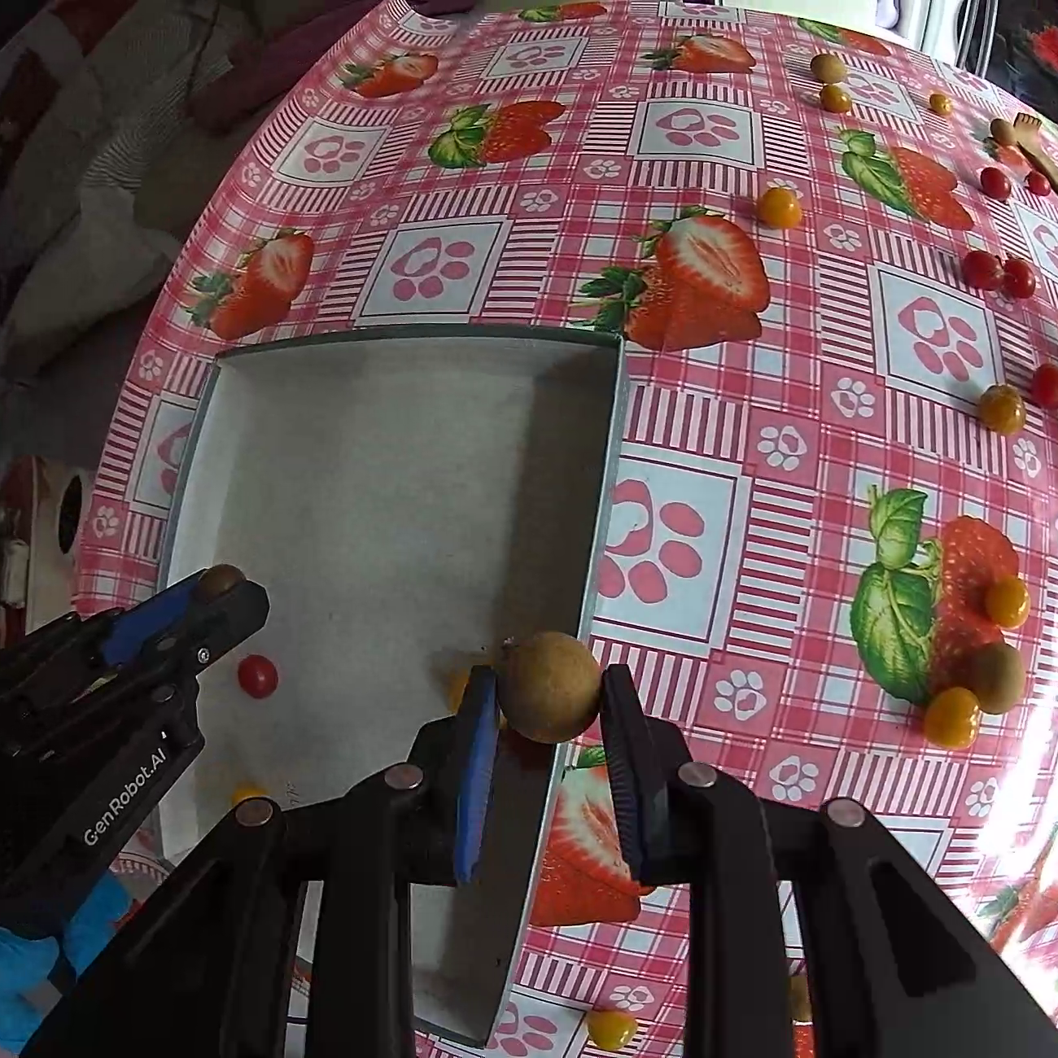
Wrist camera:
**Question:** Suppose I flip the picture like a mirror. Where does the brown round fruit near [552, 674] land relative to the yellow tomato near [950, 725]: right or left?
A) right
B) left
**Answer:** A) right

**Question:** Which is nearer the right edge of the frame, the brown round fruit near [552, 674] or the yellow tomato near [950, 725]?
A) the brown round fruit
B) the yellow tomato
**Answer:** B) the yellow tomato

